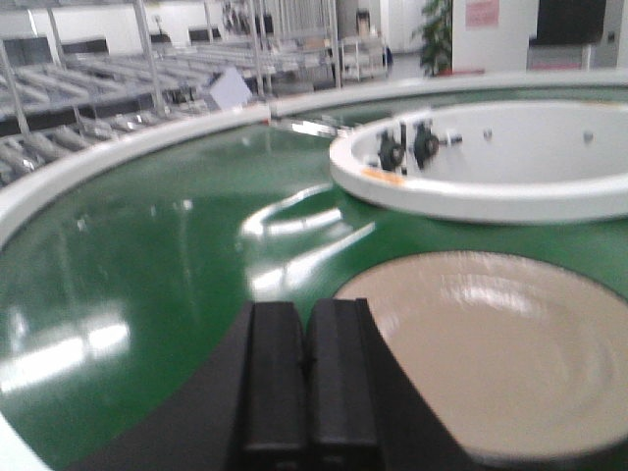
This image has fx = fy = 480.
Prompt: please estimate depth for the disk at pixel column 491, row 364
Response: Roughly 33.3 centimeters.

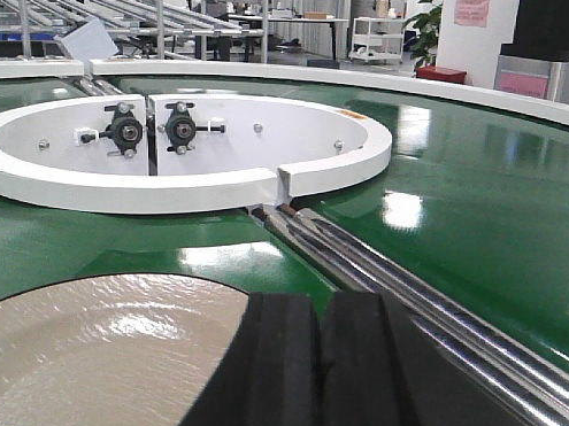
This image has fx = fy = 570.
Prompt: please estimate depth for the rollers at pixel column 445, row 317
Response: Roughly 46.9 centimeters.

